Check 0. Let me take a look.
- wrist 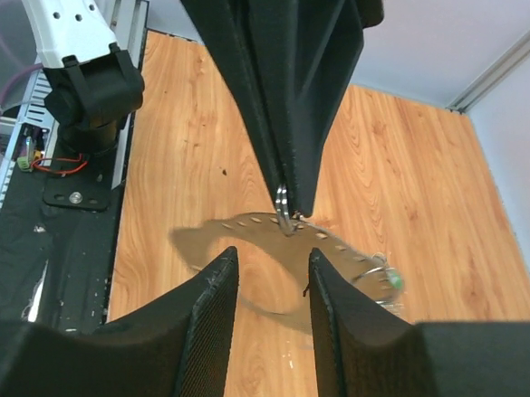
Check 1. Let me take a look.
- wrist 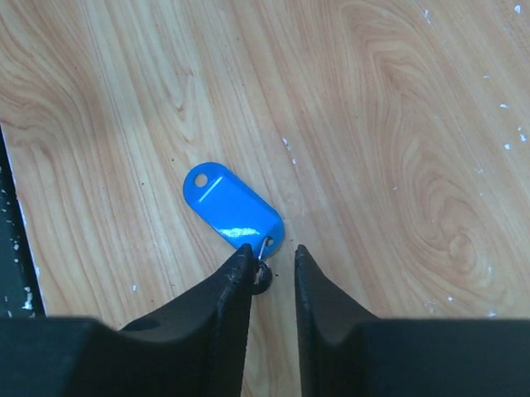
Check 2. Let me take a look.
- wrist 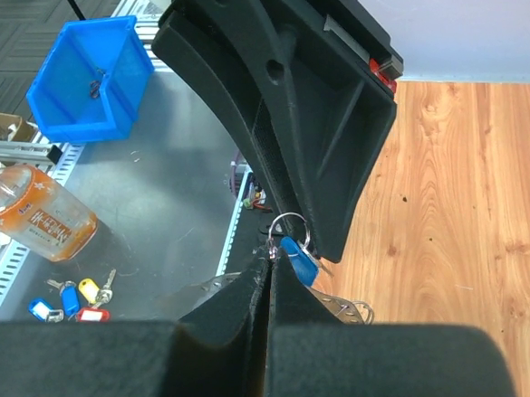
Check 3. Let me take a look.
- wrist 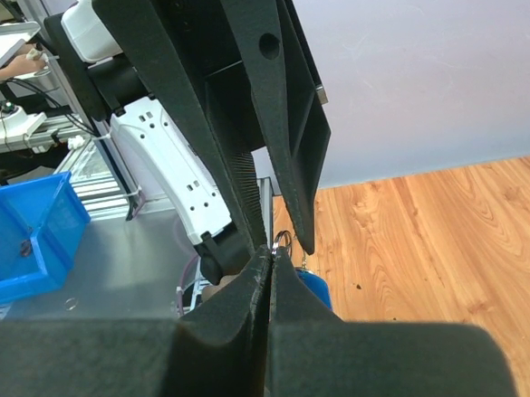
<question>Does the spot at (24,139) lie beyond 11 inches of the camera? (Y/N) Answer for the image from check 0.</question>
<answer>Y</answer>
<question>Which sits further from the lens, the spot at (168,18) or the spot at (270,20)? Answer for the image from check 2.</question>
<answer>The spot at (168,18) sits farther back.</answer>
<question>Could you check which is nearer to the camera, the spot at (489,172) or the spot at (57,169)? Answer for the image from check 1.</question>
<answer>I'd say the spot at (489,172).</answer>
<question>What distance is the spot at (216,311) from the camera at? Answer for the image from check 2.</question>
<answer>3.3 inches from the camera.</answer>
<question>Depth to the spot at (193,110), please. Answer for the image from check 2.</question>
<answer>30.3 inches.</answer>
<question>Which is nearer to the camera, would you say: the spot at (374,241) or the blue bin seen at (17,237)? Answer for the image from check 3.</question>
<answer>The spot at (374,241) is closest.</answer>
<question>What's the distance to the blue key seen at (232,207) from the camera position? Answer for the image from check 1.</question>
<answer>Around 6.1 inches.</answer>
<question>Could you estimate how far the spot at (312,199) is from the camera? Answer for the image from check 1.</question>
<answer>Maybe 6.3 inches.</answer>
